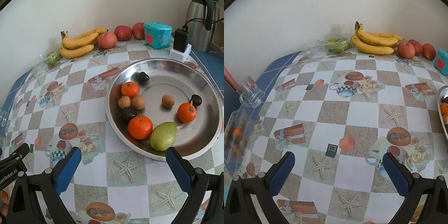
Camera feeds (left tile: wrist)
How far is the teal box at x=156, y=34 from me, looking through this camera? It's about 0.260m away.
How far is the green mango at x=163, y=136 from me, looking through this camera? It's about 0.140m away.
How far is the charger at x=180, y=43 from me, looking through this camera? It's about 0.217m away.
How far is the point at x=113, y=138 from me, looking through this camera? It's about 0.194m away.
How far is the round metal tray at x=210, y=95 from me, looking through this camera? It's about 0.160m away.
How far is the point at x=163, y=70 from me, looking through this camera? It's about 0.238m away.
